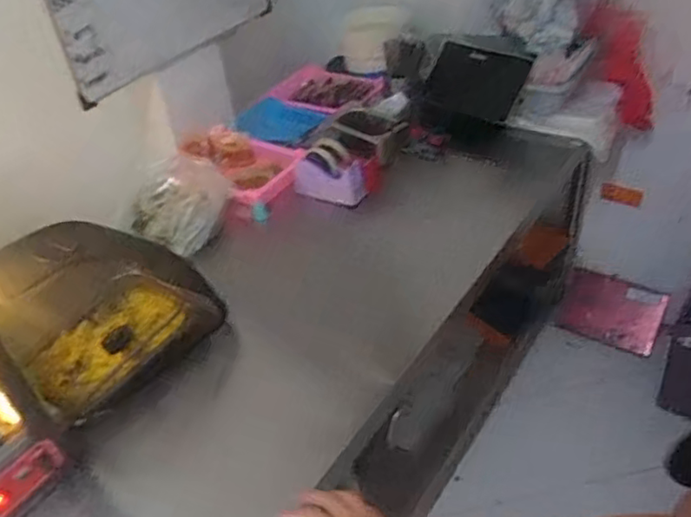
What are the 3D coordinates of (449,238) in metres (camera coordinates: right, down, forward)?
(0.225, -0.042, 1.373)

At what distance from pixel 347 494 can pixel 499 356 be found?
1.040 m

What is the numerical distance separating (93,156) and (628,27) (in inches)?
42.95

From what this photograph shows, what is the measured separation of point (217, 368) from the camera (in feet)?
3.587

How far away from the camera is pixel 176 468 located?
1032 mm

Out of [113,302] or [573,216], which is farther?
[573,216]

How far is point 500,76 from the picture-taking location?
1226mm

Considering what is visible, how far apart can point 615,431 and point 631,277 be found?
15.17 inches

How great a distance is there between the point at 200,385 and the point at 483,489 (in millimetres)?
769

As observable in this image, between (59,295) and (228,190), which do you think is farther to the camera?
(228,190)

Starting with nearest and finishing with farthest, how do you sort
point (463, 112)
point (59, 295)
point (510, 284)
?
point (59, 295), point (463, 112), point (510, 284)

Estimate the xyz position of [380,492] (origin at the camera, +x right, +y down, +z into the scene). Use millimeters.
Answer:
(81, 540, 1461)

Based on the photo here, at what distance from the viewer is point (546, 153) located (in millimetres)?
1281

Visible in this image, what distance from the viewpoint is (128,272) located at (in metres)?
1.143

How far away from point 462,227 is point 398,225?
0.148 metres

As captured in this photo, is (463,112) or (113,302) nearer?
(113,302)

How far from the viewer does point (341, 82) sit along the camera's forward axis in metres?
1.413

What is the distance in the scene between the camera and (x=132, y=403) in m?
1.008

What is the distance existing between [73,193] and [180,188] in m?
0.288

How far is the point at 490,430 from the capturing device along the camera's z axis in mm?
1544

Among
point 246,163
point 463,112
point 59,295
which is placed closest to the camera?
point 59,295

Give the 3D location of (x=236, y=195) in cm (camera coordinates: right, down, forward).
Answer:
(-22.2, -12.8, 128.9)

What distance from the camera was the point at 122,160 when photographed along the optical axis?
132.3 centimetres
